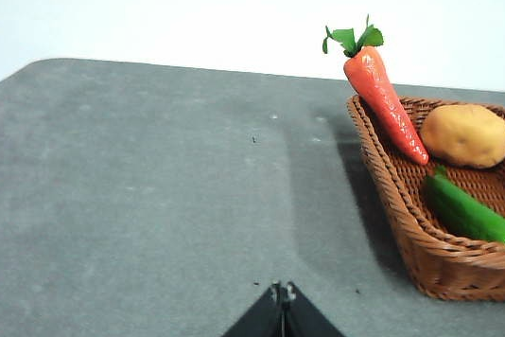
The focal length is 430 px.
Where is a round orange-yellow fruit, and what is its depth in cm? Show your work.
Location: (464, 134)
Edges: (462, 165), (470, 103)
Size in the image = sqrt((470 - 462)^2 + (165 - 103)^2) = 63 px
True size: about 6.6 cm
Depth = focal length * true size / size in the image = 430 * 6.6 / 63 = 45.0 cm
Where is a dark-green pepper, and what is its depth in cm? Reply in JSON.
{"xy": [470, 213], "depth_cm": 33.6}
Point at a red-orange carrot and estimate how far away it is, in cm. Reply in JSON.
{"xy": [385, 100], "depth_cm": 45.8}
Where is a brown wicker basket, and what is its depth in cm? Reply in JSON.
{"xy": [464, 260], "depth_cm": 25.3}
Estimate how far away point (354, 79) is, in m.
0.46
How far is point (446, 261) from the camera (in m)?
0.26
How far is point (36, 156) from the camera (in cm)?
41.9
